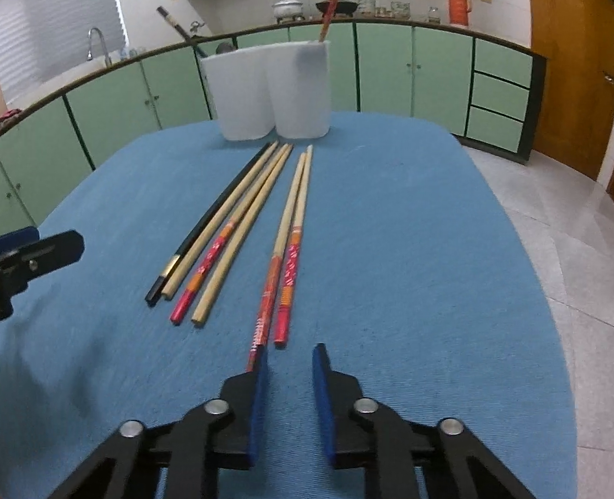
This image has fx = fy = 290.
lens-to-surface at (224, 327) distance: 14 centimeters
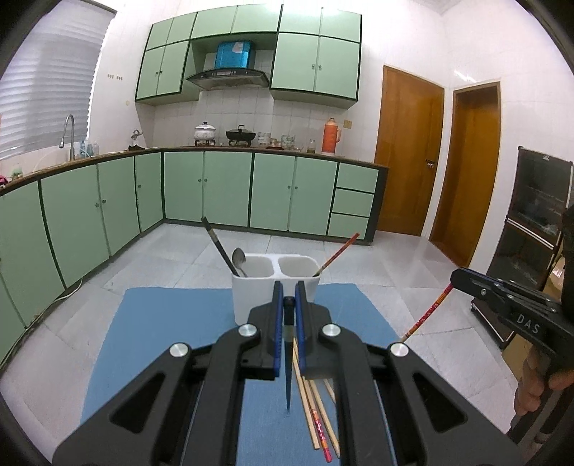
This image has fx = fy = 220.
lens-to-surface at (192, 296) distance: 44 centimeters
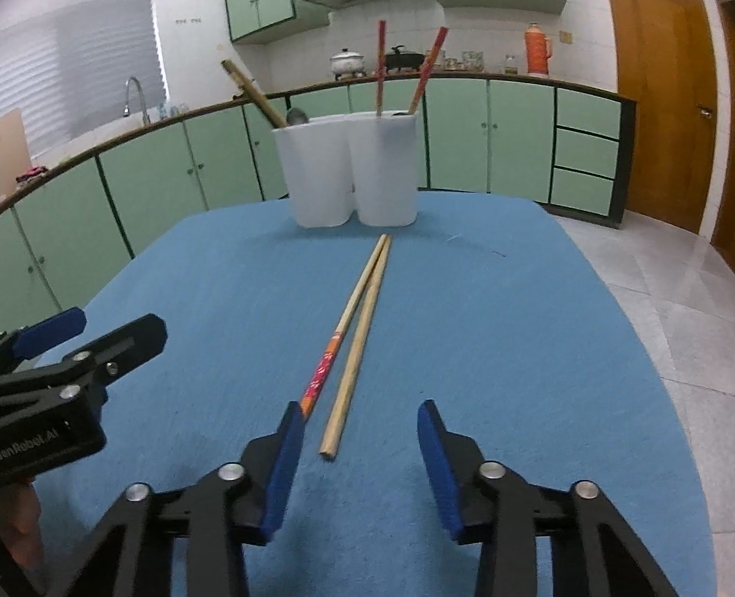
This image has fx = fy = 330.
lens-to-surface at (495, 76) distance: 136 centimeters
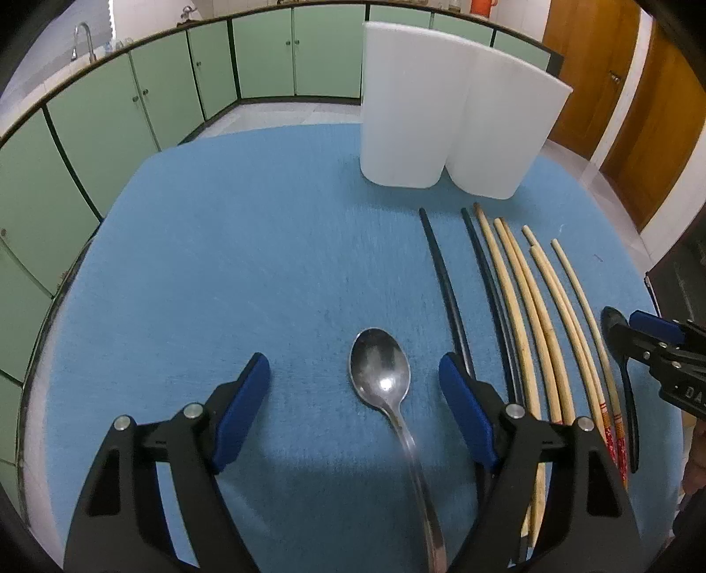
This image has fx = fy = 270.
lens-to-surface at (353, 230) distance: 18 centimeters
